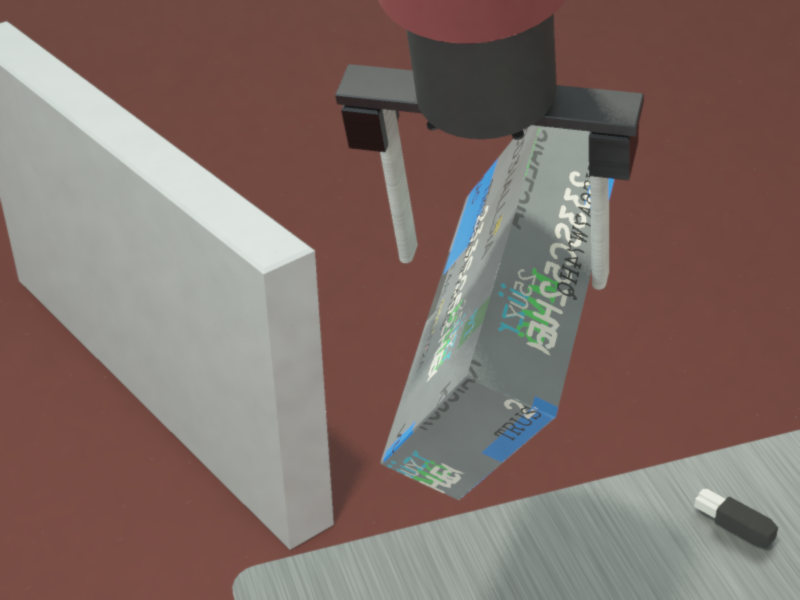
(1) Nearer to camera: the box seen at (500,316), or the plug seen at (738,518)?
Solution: box
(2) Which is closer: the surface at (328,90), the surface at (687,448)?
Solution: surface at (687,448)
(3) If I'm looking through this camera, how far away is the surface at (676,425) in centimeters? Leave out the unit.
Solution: 195.8
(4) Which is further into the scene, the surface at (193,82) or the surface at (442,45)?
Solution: surface at (193,82)
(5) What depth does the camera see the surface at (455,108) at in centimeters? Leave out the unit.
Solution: 53.1
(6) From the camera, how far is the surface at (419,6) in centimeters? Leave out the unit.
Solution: 48.5
